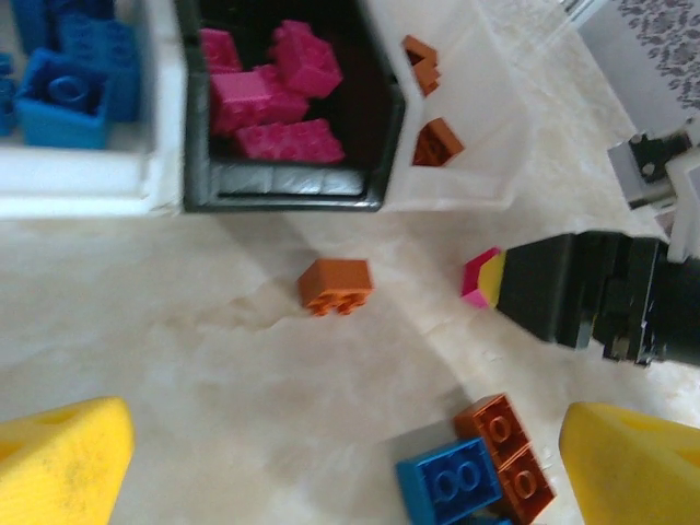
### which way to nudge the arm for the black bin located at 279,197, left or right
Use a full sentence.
To line up with the black bin located at 279,197, the gripper must shift left.

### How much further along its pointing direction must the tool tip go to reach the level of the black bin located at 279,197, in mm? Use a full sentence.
The remaining forward travel before the fingers are even with the black bin located at 279,197 is 157 millimeters.

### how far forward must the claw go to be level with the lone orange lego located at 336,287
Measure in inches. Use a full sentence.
The approach depth from the fingertips to the lone orange lego located at 336,287 is about 5.1 inches.

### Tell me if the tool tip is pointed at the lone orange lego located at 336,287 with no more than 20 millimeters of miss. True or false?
false

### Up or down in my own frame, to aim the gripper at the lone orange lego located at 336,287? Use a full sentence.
To aim directly at the lone orange lego located at 336,287, the end effector must shift, in its own frame, down.

